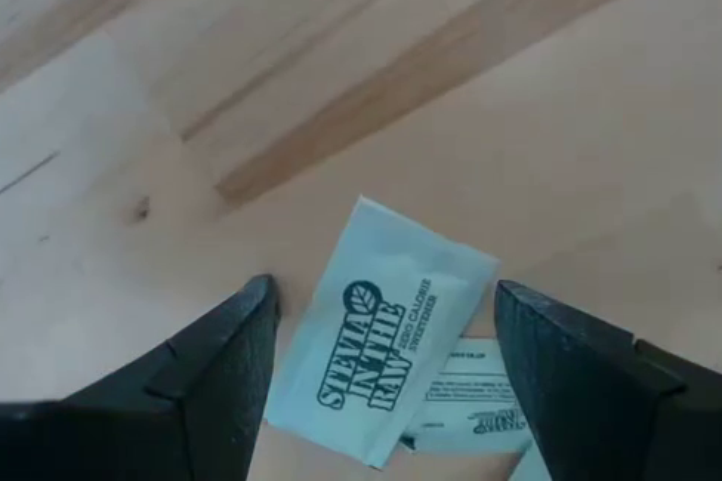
Planning a pinch grasp on the Stevia sachet @ column 380, row 329: how wide is it? (Unit: meters)
0.035m.
Say the depth of the Stevia sachet @ column 380, row 329. (Unit: meters)
0.112m.
